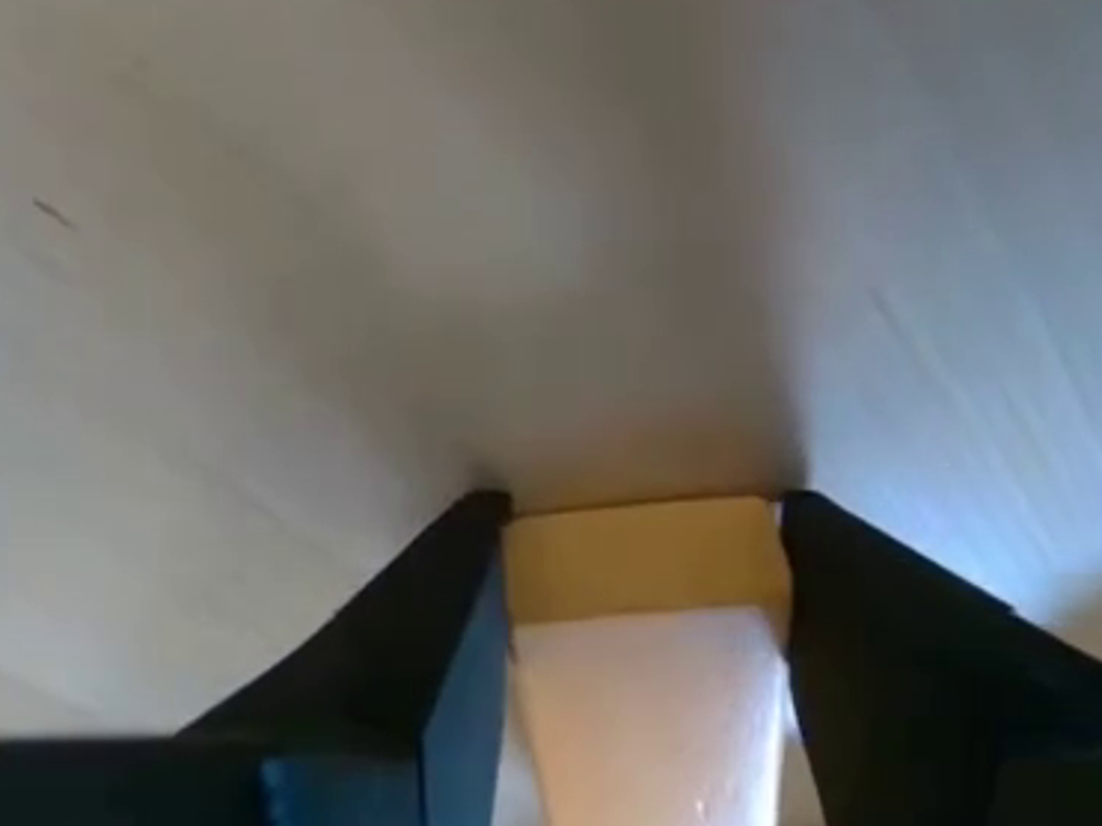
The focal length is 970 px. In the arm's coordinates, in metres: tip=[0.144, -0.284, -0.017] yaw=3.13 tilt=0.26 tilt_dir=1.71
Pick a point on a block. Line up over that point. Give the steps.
Block: at (643, 708)
Spot straight below the gripper: (616, 556)
Gap right in the image ~ 0.002 m
Gap up in the image ~ -0.008 m
Image right, in the arm's axes = (cos(yaw), sin(yaw)) = (cos(3.13), sin(3.13)) = (-1.000, 0.012)
Image up, in the arm's axes = (-sin(yaw), cos(yaw)) = (-0.012, -1.000)
Move = gap right * image right + gap up * image up = 0.002 * (-1.000, 0.012) + (-0.008) * (-0.012, -1.000) = (-0.002, 0.008) m
Target = tip + move = (0.144, -0.284) + (-0.002, 0.008) = (0.142, -0.276) m
Length of the move = sqrt((-0.002)**2 + 0.008**2) = 0.008 m
Lined up before moving (within 0.02 m)? 0.008 < 0.02, so yes
